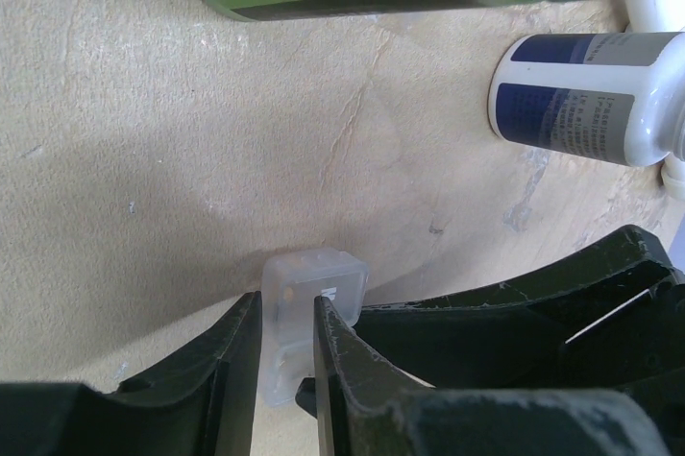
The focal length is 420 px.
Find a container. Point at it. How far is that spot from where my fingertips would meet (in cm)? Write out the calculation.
Where the fingertips would meet: at (287, 301), depth ≈ 14.8 cm
Container: at (600, 95), depth ≈ 15.7 cm
Ahead = object depth − fingertip depth = 15.7 − 14.8 = 0.9 cm
Right of the fingertips ≈ 12.0 cm
Down from the fingertips ≈ -7.7 cm
Distance = √(ahead² + right² + down²) = √(0.9² + 12.0² + (-7.7)²) = 14.3 cm
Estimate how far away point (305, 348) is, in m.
0.169
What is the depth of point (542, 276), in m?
0.156
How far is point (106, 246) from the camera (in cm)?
12.4
